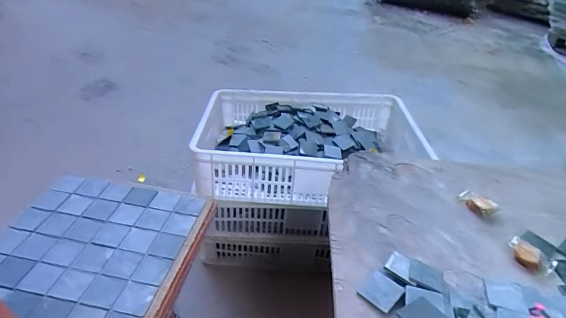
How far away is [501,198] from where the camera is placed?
71.0cm

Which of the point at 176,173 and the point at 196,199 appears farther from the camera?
the point at 176,173

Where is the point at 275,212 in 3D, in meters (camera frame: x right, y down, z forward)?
(-0.022, 0.151, 1.001)

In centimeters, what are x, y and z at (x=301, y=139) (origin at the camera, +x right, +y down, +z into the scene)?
(5.5, -5.7, 105.7)

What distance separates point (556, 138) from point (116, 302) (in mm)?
2080

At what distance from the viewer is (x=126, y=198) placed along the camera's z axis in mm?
710

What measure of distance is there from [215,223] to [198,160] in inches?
10.16

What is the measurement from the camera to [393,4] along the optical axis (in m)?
2.263

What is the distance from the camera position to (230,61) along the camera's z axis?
216.6 centimetres

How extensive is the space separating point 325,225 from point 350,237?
0.427 m

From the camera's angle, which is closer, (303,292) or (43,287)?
(43,287)

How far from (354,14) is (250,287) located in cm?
191.2

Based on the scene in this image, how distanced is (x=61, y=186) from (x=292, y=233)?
0.618 meters

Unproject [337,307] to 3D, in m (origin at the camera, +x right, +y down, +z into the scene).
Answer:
(0.080, 0.217, 0.520)

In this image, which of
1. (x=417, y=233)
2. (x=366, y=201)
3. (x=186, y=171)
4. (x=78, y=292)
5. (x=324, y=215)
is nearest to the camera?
(x=78, y=292)

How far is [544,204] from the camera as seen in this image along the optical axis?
0.702m

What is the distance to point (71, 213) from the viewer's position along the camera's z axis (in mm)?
669

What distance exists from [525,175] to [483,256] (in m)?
0.281

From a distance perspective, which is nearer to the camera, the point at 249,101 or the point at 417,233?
the point at 417,233

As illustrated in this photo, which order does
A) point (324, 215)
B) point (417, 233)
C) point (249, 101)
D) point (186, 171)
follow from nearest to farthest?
point (417, 233), point (324, 215), point (249, 101), point (186, 171)

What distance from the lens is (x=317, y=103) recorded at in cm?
114.7

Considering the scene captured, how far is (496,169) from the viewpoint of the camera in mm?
785

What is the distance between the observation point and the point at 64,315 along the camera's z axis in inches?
20.30
